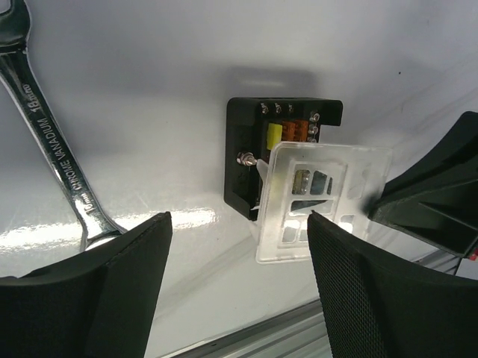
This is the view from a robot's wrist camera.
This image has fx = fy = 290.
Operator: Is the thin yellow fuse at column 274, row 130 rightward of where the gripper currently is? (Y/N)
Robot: Y.
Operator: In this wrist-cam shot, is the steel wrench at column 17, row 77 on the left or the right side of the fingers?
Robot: Should be left.
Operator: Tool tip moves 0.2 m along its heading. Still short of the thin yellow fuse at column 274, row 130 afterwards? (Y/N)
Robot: N.
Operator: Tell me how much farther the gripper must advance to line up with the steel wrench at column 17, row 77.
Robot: That'd be 0.04 m.
